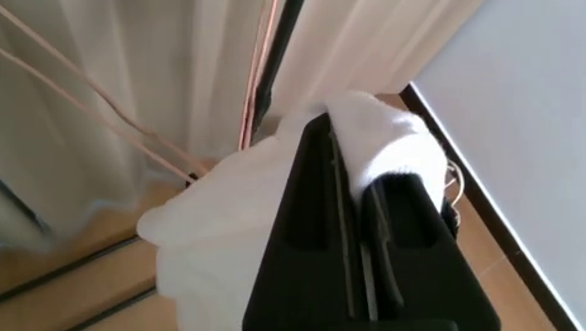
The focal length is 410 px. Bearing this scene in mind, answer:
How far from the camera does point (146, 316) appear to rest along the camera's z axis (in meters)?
1.212

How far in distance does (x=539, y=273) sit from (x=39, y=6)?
168.1 cm

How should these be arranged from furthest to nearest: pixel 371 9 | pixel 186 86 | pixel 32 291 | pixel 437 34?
pixel 437 34 > pixel 32 291 > pixel 371 9 > pixel 186 86

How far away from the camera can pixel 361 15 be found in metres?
1.012

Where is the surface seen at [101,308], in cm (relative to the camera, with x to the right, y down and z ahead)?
(-52.8, 39.5, 119.1)

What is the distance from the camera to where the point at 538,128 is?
1292 millimetres

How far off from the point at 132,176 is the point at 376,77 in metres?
0.907

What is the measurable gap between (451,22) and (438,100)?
1.137 ft

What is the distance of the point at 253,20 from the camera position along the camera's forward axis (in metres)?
0.846

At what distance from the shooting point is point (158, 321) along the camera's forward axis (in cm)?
121.4

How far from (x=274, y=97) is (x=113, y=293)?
72.7 centimetres

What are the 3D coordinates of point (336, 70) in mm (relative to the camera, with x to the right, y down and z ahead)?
(132, -289, 1233)

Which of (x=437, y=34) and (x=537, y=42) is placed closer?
(x=537, y=42)

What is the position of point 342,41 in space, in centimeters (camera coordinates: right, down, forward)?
(12.9, -32.1, 104.5)

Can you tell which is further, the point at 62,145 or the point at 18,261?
the point at 18,261

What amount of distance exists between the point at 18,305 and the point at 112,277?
0.230 m

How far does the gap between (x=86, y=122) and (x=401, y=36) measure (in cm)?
93.4

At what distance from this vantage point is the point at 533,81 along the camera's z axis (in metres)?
1.247

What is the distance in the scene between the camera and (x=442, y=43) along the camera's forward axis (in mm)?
1452

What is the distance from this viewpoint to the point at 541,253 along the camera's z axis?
1.472 meters

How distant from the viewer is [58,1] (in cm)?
53.5

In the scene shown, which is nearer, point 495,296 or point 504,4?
point 504,4

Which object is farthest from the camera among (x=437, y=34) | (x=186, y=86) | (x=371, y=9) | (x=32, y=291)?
(x=437, y=34)
